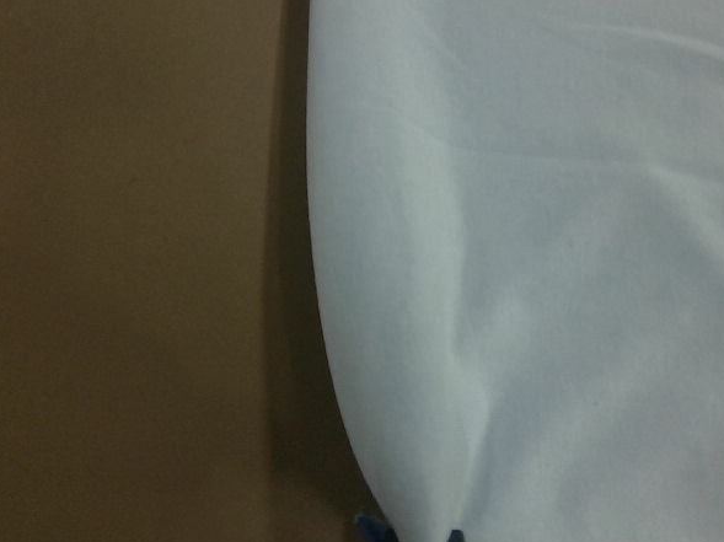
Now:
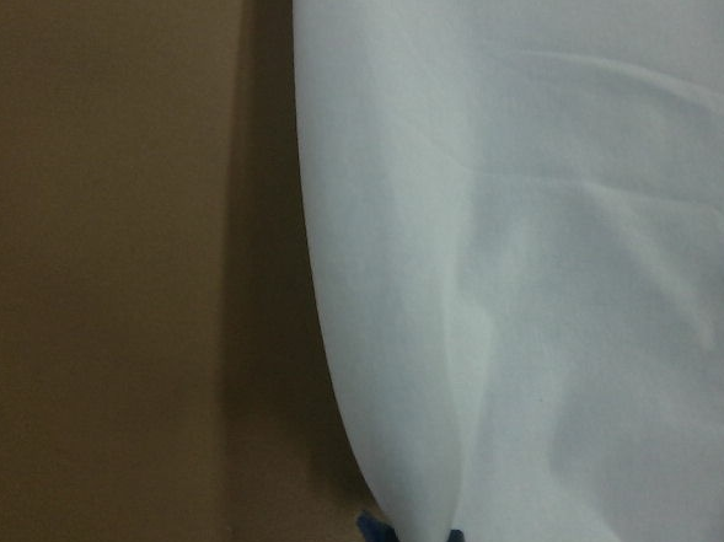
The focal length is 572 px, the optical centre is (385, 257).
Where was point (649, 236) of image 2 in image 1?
[721, 227]
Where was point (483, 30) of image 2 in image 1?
[538, 2]
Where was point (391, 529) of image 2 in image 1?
on the gripper
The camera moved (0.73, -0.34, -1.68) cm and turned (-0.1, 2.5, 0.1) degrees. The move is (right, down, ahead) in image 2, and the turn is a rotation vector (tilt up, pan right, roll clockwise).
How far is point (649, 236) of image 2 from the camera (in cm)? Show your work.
Match in image 1: (721, 227)
Lens distortion: small
Corrected for the turn = (721, 227) rotated by (0.1, -2.5, -0.1) degrees = (688, 226)
Shift in x = 688 - 649 = 39 px
Pixels from centre = 688 - 385 = 303 px
Depth = (focal length * move right - pixels from centre * move ahead) / shift = (572 * 0.73 - 303 * (-1.68)) / 39 = (417.56 - (-509.04)) / 39 = 926.6 / 39 = 23.8 cm
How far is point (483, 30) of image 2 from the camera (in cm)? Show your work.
Match in image 1: (538, 2)
Lens distortion: small
Corrected for the turn = (538, 2) rotated by (0.1, -2.5, -0.1) degrees = (511, 3)
Shift in x = 511 - 483 = 28 px
Pixels from centre = 511 - 385 = 126 px
Depth = (focal length * move right - pixels from centre * move ahead) / shift = (572 * 0.73 - 126 * (-1.68)) / 28 = (417.56 - (-211.68)) / 28 = 629.24 / 28 = 22.5 cm
